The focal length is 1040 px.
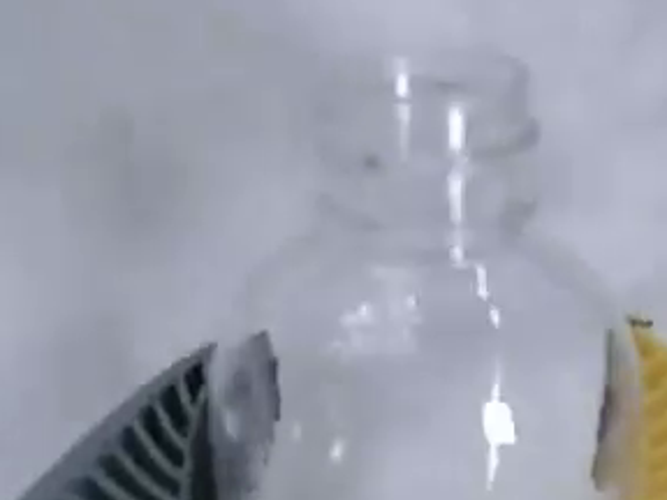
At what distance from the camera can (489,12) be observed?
138 millimetres

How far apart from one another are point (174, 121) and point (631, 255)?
67 mm

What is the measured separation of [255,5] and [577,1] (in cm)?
4.3

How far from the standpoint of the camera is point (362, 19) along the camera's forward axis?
13.9cm

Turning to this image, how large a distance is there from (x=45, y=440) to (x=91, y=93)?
0.05 m

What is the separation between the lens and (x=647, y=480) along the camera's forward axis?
102 millimetres

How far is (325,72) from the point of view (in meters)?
0.14

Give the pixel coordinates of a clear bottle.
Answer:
(429, 339)

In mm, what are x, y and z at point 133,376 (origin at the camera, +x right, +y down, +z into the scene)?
(-30, 19, 158)

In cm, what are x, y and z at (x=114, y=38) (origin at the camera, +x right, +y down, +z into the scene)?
(-3.0, -2.9, 14.2)

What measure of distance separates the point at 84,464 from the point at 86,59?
0.202ft

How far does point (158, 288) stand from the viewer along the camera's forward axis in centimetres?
15.3

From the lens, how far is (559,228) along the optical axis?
146 mm

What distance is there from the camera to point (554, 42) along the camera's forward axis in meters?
0.14

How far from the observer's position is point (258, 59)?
0.14 meters
